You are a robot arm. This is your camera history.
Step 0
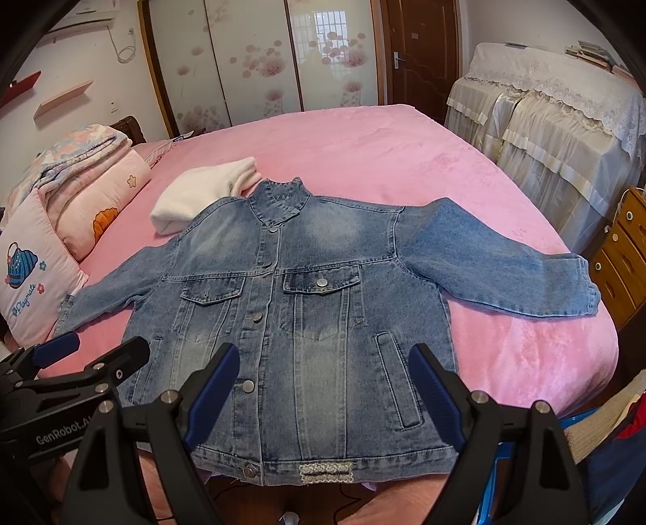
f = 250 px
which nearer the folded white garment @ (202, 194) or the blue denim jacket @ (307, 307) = the blue denim jacket
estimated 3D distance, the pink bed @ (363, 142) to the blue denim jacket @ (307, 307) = 75 cm
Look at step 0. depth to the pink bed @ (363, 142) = 83 cm
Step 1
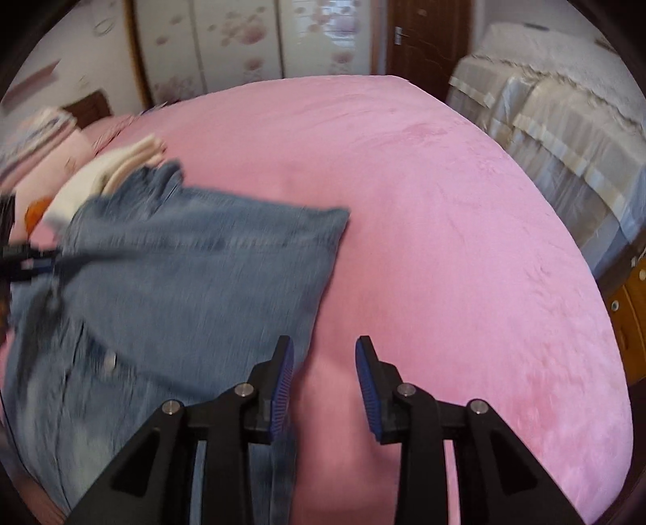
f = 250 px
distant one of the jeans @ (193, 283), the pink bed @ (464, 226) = the pink bed
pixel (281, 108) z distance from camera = 58 cm
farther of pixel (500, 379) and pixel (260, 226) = pixel (260, 226)
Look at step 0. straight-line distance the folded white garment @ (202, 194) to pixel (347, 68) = 197 cm
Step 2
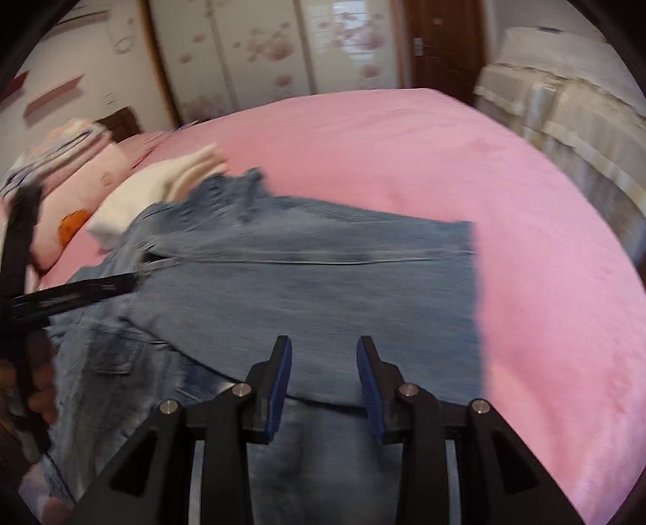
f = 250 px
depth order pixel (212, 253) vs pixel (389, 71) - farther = pixel (389, 71)
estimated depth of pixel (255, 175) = 36 cm
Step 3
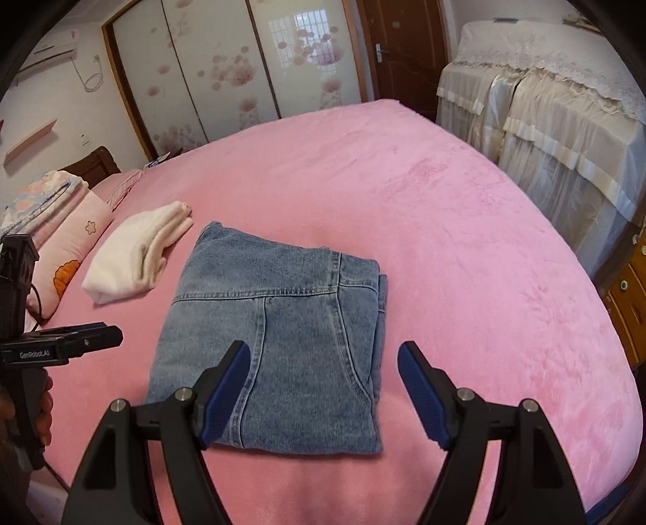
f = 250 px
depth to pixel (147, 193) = 95 cm
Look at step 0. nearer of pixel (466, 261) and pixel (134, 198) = pixel (466, 261)
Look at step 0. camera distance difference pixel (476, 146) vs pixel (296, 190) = 69 cm
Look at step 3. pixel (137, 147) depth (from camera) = 164 cm
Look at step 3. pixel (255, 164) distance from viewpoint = 74 cm
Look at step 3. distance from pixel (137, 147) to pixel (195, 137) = 64 cm
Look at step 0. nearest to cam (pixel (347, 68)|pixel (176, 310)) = pixel (176, 310)
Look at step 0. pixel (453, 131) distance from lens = 157 cm
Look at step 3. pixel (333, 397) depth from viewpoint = 22 cm
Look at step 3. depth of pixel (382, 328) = 27 cm
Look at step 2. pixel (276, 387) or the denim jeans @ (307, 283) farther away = the denim jeans @ (307, 283)
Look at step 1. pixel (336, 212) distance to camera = 24 cm
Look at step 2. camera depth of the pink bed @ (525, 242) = 22 cm
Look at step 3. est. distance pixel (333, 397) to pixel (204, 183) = 81 cm
